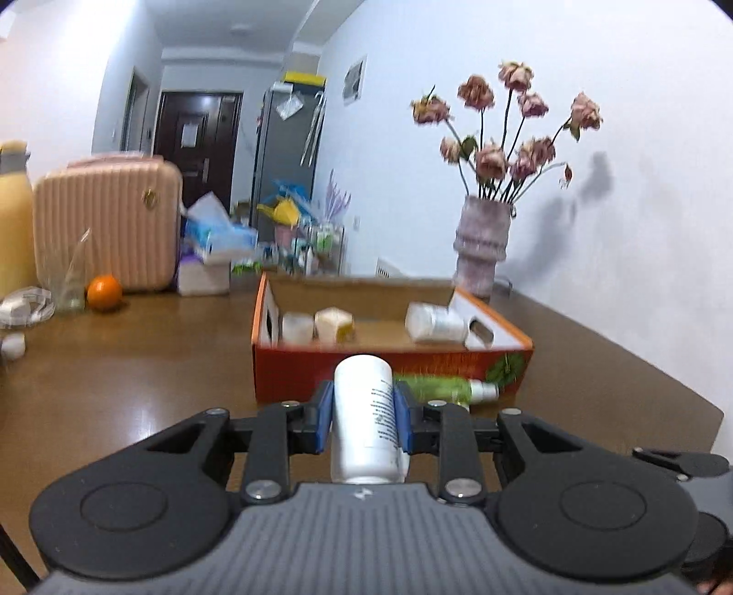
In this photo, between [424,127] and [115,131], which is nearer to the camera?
[424,127]

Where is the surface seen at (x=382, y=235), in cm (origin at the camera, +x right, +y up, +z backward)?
(8.9, 37.0, -179.0)

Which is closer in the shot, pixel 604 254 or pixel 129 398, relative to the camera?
pixel 129 398

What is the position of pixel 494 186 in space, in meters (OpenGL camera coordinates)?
(0.296, 0.276, -0.717)

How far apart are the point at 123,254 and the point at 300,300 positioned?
1.102 feet

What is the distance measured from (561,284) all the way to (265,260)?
244.8 centimetres

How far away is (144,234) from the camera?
0.492 m

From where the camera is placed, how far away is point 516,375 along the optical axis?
1.297 ft

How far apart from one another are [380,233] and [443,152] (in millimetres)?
1069

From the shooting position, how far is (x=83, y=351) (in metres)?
0.333

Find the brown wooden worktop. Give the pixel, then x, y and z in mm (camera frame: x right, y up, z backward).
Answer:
(137, 389), at (-246, -90, -302)

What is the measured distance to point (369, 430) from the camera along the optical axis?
4.86 inches

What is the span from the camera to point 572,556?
35 millimetres

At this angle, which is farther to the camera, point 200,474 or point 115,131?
point 115,131

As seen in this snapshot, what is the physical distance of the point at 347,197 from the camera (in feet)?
7.414

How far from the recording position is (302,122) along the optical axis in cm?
280.3

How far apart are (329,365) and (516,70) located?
0.664m

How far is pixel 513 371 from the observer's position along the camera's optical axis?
1.278ft
